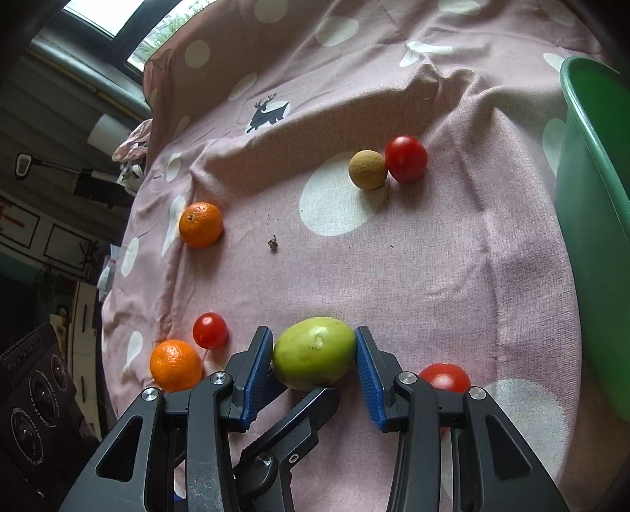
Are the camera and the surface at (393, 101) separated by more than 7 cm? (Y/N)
Y
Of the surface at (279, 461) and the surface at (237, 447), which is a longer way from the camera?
The surface at (237, 447)
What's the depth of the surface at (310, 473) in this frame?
Around 10.7 cm
